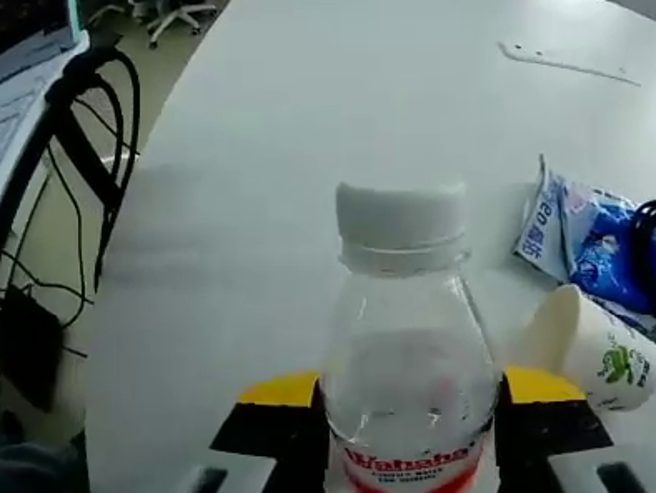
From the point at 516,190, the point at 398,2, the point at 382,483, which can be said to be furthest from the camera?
the point at 398,2

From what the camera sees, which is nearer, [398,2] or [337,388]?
[337,388]

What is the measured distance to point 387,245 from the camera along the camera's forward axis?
7.9 cm

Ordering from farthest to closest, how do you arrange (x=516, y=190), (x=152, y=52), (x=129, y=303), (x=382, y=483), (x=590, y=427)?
(x=152, y=52) > (x=516, y=190) > (x=129, y=303) > (x=382, y=483) > (x=590, y=427)

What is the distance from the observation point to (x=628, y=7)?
2.913 ft

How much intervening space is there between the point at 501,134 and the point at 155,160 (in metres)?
0.349

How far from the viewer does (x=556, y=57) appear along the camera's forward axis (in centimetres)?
39.7

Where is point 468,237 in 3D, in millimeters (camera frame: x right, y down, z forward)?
(105, -6, 249)

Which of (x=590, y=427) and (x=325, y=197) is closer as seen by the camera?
(x=590, y=427)

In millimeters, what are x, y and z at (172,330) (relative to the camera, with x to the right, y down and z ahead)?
(-114, 60, 230)

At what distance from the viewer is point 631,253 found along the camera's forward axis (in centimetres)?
20.2

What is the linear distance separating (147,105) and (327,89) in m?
1.734

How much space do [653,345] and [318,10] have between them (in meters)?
0.595

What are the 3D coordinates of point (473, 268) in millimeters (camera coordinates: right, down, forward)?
(103, 17, 236)

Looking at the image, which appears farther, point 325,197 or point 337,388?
point 325,197

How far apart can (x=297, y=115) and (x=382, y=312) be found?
0.944 ft

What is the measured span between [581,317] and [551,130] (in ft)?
0.849

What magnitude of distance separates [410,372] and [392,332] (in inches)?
0.48

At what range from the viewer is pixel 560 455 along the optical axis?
0.055 m

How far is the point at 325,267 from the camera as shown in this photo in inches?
9.72

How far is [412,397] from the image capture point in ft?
0.282

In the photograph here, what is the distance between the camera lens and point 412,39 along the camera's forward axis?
1.343 ft

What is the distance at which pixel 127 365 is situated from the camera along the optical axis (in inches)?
8.58
